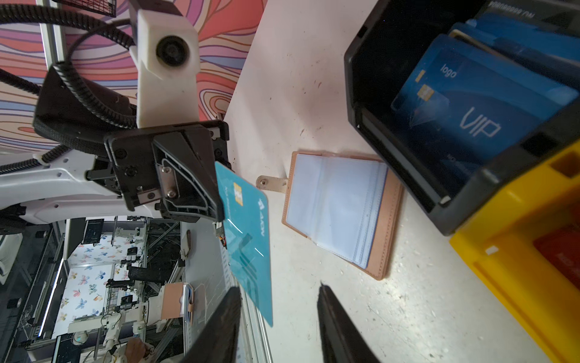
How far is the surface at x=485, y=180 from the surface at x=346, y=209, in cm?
around 13.0 cm
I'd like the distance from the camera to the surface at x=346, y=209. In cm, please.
around 20.8 cm
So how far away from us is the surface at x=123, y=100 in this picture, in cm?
around 20.9 cm
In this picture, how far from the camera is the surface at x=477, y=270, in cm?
around 11.1 cm
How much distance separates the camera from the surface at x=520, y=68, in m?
around 0.114 m
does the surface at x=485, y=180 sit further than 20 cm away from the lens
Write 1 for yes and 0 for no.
0
